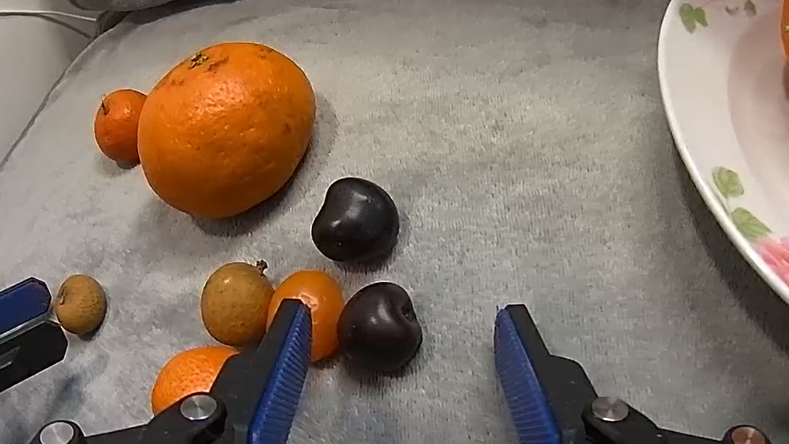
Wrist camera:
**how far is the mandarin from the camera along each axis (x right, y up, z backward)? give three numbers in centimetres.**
-5.7, -5.1, -12.0

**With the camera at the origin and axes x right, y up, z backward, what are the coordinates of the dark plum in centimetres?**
-0.5, -3.6, -12.7

